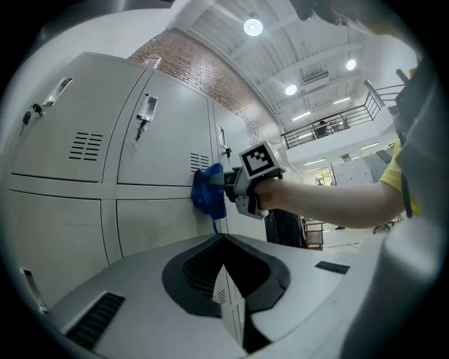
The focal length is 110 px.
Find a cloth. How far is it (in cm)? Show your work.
Location: (210, 189)
Edge pixels: (206, 169), (209, 215)
Span in pixels = √((209 − 206)² + (215 − 169)²) = 46 px
True span ≈ 13.0 cm
Distance from the camera = focal length × true span ÷ span in pixels = 110 × 13.0 ÷ 46 = 31.1 cm
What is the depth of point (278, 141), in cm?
364.6
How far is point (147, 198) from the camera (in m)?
0.193
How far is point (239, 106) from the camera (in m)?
1.775
